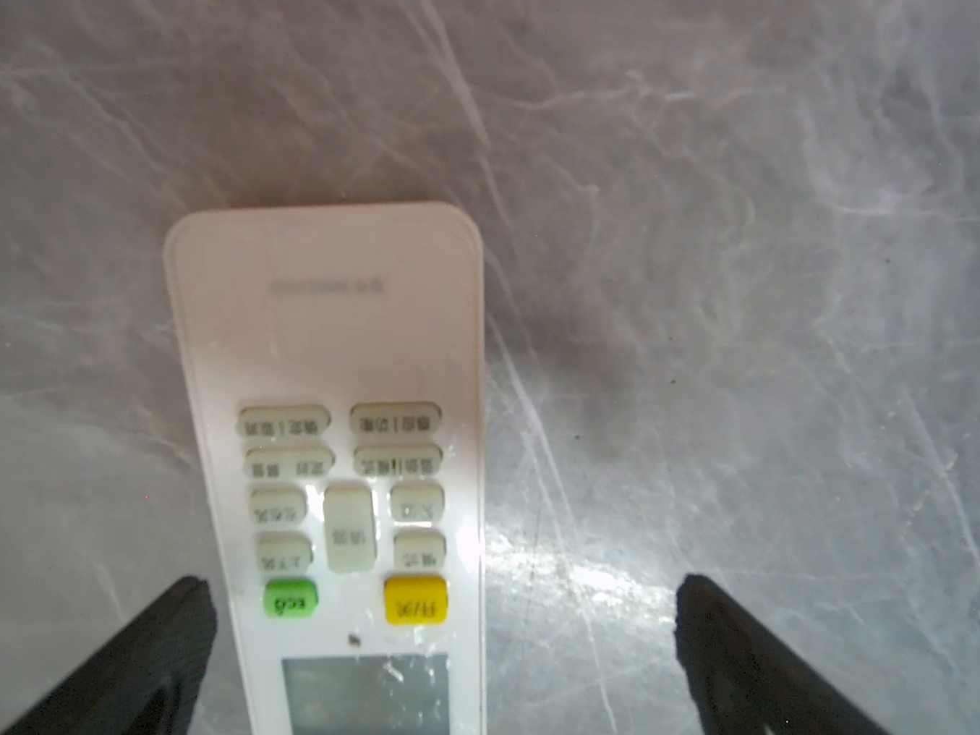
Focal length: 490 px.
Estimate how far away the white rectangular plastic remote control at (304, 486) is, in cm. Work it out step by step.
Actual size ≈ 5.3 cm
Endpoints: (206, 488), (484, 485)
Apparent size = √((484 - 206)² + (488 - 485)²) = 278 px
Depth = focal length · actual size / apparent size = 490 · 5.3 / 278 = 9.3 cm
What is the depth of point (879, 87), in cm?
9.2
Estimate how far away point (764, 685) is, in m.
0.073
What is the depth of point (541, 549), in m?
0.119
